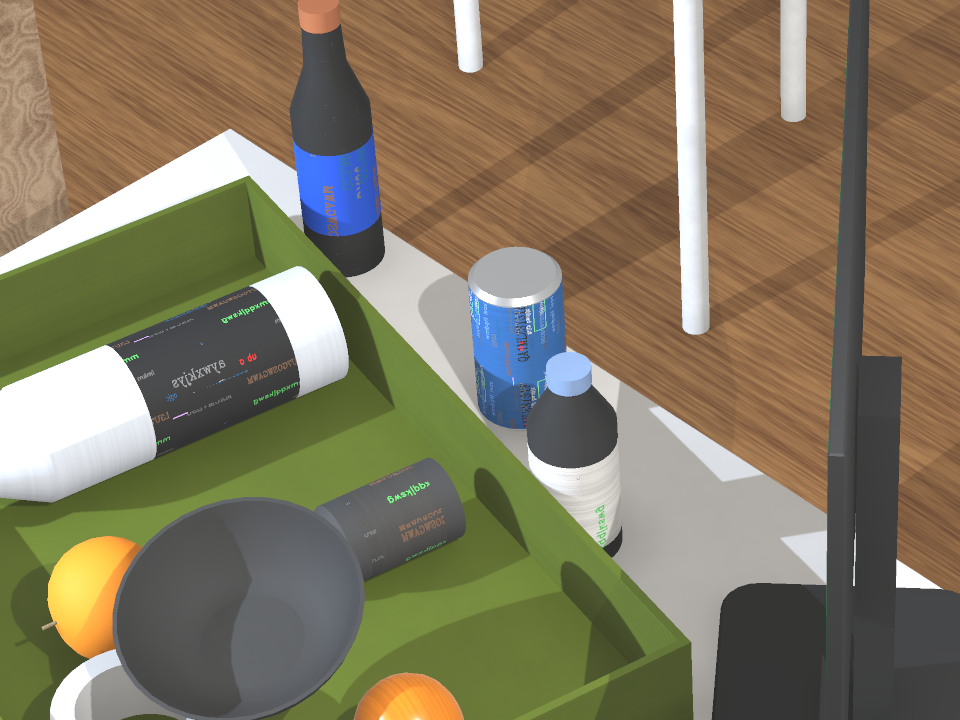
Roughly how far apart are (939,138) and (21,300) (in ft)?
4.83

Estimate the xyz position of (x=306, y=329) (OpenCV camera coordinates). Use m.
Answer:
(-0.123, -0.022, 2.371)

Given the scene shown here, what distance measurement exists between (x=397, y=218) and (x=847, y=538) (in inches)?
73.55

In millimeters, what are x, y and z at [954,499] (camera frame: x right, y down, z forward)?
(456, 134, 3210)

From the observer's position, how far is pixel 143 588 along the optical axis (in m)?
2.15

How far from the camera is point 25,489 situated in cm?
231.4

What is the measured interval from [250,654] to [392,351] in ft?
1.02

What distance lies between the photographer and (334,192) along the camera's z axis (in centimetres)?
248.3

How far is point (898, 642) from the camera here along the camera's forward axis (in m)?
2.19

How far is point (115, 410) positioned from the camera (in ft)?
7.60

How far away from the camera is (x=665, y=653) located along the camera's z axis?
2.10 meters

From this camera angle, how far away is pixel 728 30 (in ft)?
12.58

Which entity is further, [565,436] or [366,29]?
[366,29]

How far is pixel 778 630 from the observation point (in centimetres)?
220.5

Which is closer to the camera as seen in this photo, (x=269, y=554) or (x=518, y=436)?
(x=269, y=554)

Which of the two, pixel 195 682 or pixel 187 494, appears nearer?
pixel 195 682

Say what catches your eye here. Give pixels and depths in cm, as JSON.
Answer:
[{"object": "bottle", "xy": [398, 516], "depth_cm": 224.7}]

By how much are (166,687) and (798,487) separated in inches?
48.47
